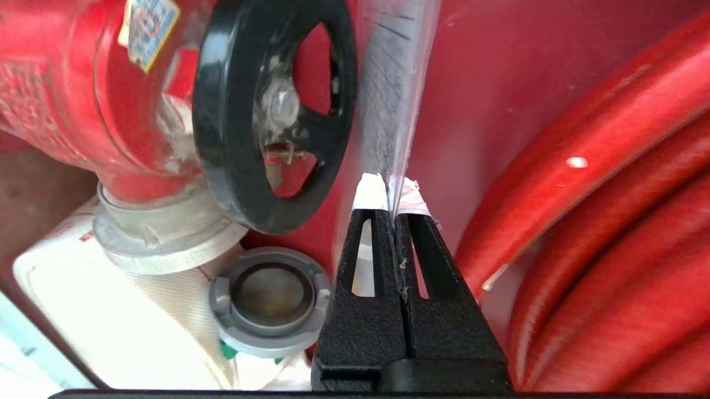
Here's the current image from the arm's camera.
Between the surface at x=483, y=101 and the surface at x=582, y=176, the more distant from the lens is the surface at x=483, y=101.
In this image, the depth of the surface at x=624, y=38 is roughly 170 mm.
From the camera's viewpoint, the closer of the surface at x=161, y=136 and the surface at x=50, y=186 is the surface at x=161, y=136.
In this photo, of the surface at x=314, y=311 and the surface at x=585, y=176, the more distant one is the surface at x=314, y=311.
